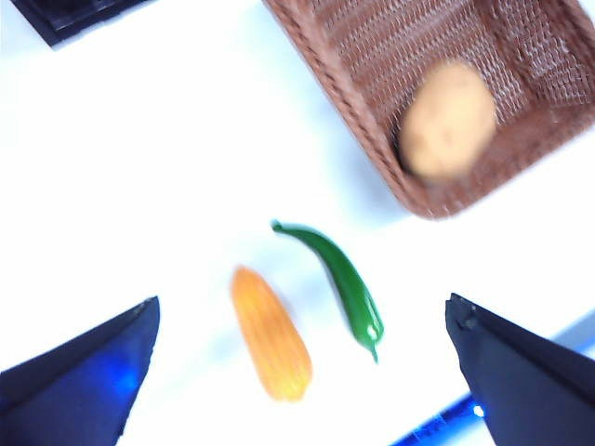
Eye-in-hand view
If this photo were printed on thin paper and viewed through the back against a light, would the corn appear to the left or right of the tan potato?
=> right
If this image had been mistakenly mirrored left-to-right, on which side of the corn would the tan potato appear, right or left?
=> left
